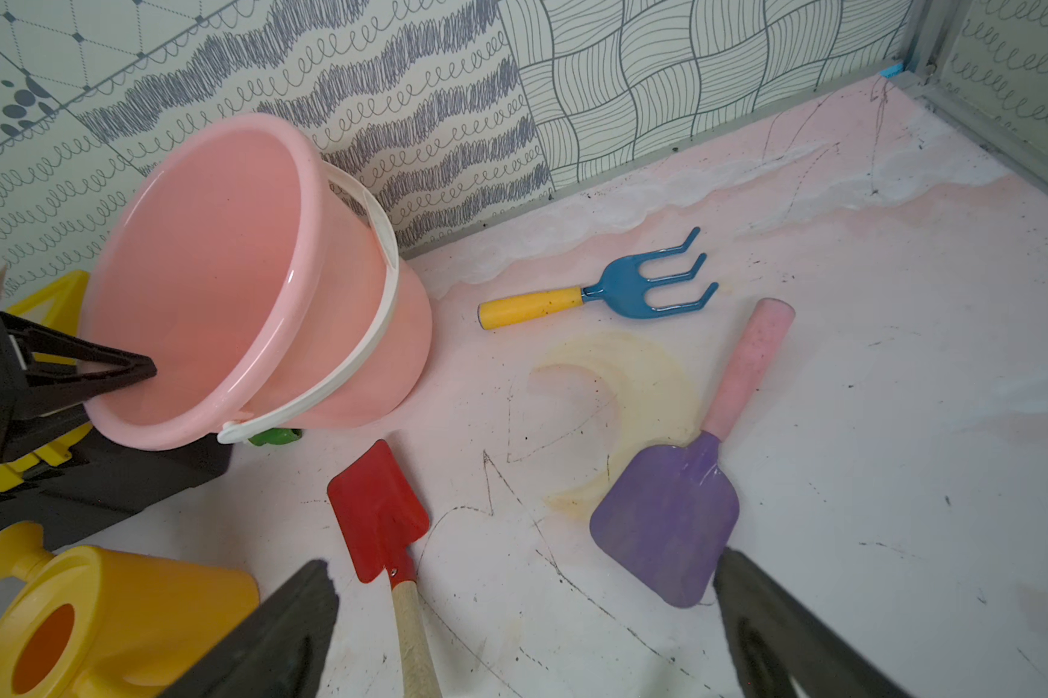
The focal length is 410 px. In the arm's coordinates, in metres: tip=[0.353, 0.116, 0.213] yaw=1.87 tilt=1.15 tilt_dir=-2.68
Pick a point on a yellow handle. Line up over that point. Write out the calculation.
Yellow handle: at (503, 312)
Spot straight below the gripper: (634, 642)
Error right in the image ≈ -0.078 m
Error up in the image ≈ 0.243 m
Image right, in the arm's axes = (cos(yaw), sin(yaw)) = (cos(1.87), sin(1.87)) = (-0.295, 0.956)
Image up, in the arm's axes = (-sin(yaw), cos(yaw)) = (-0.956, -0.295)
Move = error right × image right + error up × image up = -0.078 × (-0.295, 0.956) + 0.243 × (-0.956, -0.295) = (-0.209, -0.146) m
New position = tip + move = (0.353, 0.116) + (-0.209, -0.146) = (0.144, -0.030) m
Distance to move = √((-0.209)² + (-0.146)²) = 0.255 m
Lined up before moving (within 0.02 m)? 0.255 ≥ 0.02, so no
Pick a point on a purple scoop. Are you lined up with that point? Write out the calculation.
Purple scoop: at (660, 523)
Spot straight below the gripper: (634, 642)
Error right in the image ≈ 0.027 m
Error up in the image ≈ 0.059 m
Image right, in the arm's axes = (cos(yaw), sin(yaw)) = (cos(1.87), sin(1.87)) = (-0.295, 0.956)
Image up, in the arm's axes = (-sin(yaw), cos(yaw)) = (-0.956, -0.295)
Move = error right × image right + error up × image up = 0.027 × (-0.295, 0.956) + 0.059 × (-0.956, -0.295) = (-0.064, 0.008) m
New position = tip + move = (0.353, 0.116) + (-0.064, 0.008) = (0.289, 0.124) m
Distance to move = √((-0.064)² + 0.008²) = 0.064 m
Lined up (within 0.02 m)? 0.064 ≥ 0.02, so no
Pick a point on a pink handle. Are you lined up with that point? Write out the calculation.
Pink handle: at (772, 317)
Spot straight below the gripper: (634, 642)
Error right in the image ≈ 0.128 m
Error up in the image ≈ 0.171 m
Image right, in the arm's axes = (cos(yaw), sin(yaw)) = (cos(1.87), sin(1.87)) = (-0.295, 0.956)
Image up, in the arm's axes = (-sin(yaw), cos(yaw)) = (-0.956, -0.295)
Move = error right × image right + error up × image up = 0.128 × (-0.295, 0.956) + 0.171 × (-0.956, -0.295) = (-0.201, 0.072) m
New position = tip + move = (0.353, 0.116) + (-0.201, 0.072) = (0.152, 0.188) m
Distance to move = √((-0.201)² + 0.072²) = 0.214 m
Lined up (within 0.02 m)? 0.214 ≥ 0.02, so no
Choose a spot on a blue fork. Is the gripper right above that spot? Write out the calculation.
Blue fork: at (624, 287)
Spot straight below the gripper: (634, 642)
Error right in the image ≈ 0.034 m (measured parallel to the ground, though from here the point appears left of the landing spot)
Error up in the image ≈ 0.248 m
Image right, in the arm's axes = (cos(yaw), sin(yaw)) = (cos(1.87), sin(1.87)) = (-0.295, 0.956)
Image up, in the arm's axes = (-sin(yaw), cos(yaw)) = (-0.956, -0.295)
Move = error right × image right + error up × image up = 0.034 × (-0.295, 0.956) + 0.248 × (-0.956, -0.295) = (-0.247, -0.041) m
New position = tip + move = (0.353, 0.116) + (-0.247, -0.041) = (0.106, 0.075) m
Distance to move = √((-0.247)² + (-0.041)²) = 0.250 m
Lined up (within 0.02 m)? 0.250 ≥ 0.02, so no
